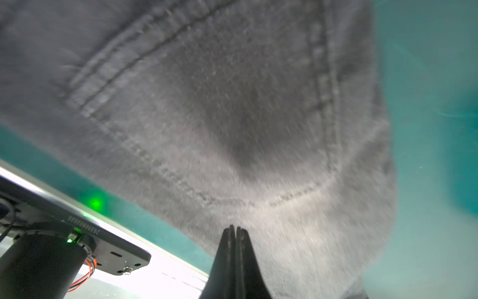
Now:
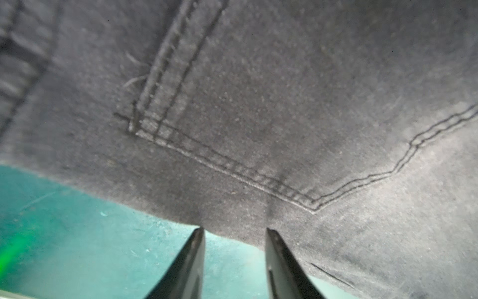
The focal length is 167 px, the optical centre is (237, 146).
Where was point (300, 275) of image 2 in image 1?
on the gripper
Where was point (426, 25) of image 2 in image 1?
out of view
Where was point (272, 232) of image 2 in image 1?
on the gripper
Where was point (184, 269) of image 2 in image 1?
on the gripper
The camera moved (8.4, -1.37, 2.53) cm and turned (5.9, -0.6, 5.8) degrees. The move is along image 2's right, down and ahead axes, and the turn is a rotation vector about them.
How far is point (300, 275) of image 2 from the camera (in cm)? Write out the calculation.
Same point in image 1: it moves with the camera, so can't triangulate
Depth by eye ≈ 6.6 cm
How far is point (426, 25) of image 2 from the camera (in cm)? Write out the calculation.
Same point in image 1: out of view, so can't triangulate
Depth by eye ≈ 6.8 cm
